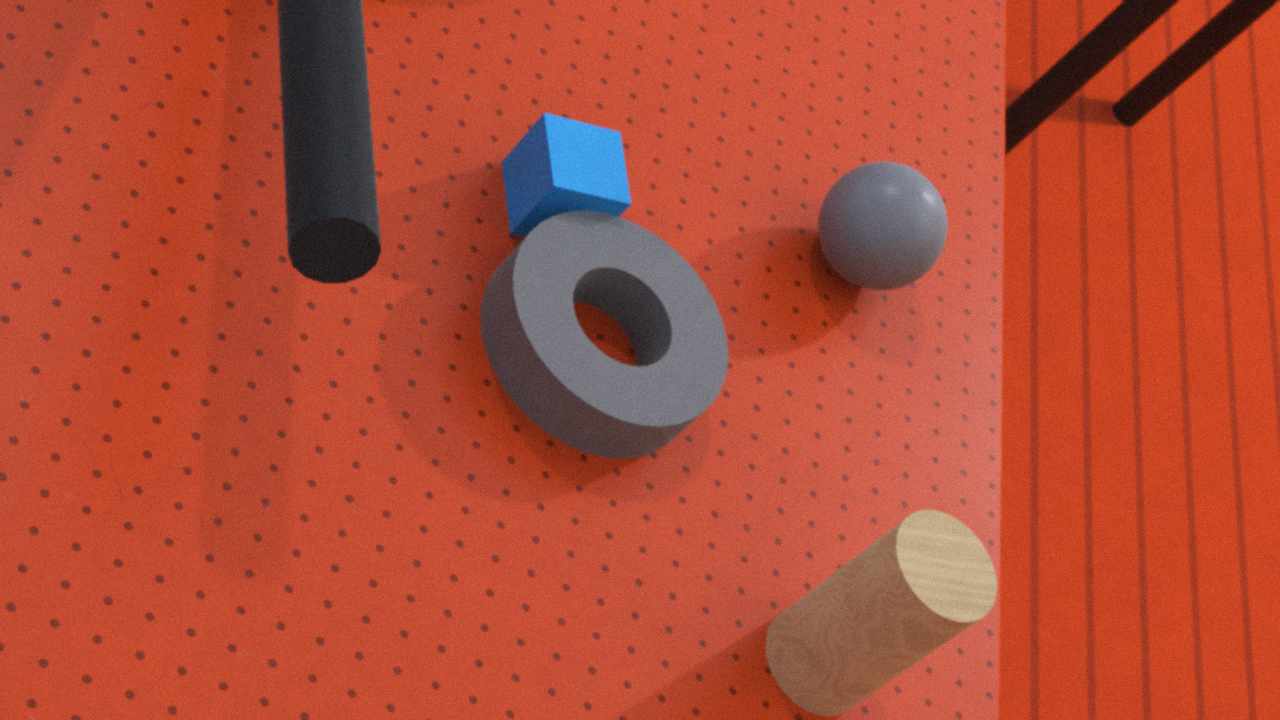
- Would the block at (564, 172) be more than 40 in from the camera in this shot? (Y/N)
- N.
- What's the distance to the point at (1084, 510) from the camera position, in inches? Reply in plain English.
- Close to 80.7 in.
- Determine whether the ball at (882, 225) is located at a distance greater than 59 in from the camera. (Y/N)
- N.
